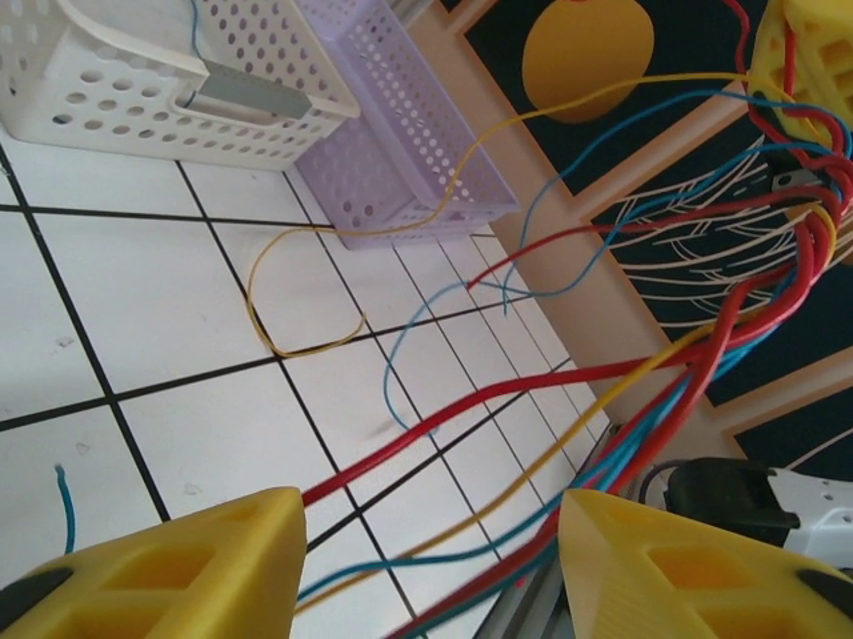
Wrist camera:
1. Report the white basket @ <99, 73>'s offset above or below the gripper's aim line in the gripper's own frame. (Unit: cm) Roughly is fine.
Approximately 7 centimetres up.
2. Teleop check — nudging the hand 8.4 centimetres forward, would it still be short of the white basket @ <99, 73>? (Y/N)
Y
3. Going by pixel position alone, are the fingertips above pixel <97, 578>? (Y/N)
Y.
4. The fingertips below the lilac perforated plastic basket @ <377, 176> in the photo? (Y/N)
Y.
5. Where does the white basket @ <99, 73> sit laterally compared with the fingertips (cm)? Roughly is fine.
15 centimetres left, more or less.
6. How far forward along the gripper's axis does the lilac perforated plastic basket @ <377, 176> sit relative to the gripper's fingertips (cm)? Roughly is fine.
34 centimetres or so.
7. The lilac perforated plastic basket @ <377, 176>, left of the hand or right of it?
Pretty sure it's left.
